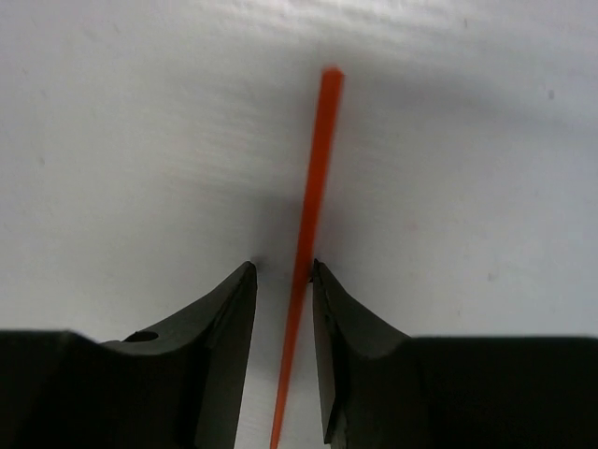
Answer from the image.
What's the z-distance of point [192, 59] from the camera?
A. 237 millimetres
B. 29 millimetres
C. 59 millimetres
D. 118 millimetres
D.

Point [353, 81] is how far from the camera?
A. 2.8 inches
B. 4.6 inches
B.

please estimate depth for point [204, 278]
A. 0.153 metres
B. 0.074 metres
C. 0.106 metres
A.

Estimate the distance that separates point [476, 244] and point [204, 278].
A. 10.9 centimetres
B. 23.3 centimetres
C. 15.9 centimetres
A.

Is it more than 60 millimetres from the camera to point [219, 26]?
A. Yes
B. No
A.

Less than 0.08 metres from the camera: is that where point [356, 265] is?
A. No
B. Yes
A.

